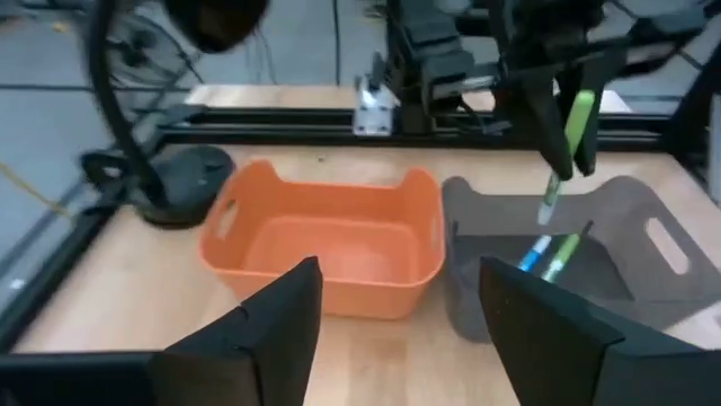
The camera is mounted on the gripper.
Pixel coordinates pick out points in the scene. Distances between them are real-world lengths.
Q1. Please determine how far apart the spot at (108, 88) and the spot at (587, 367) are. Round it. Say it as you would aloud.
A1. Forty-two centimetres

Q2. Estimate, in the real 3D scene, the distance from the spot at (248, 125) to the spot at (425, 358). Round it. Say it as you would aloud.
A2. Forty centimetres

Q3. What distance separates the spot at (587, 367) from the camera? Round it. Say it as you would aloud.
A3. Six centimetres

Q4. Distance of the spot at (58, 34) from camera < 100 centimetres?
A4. No

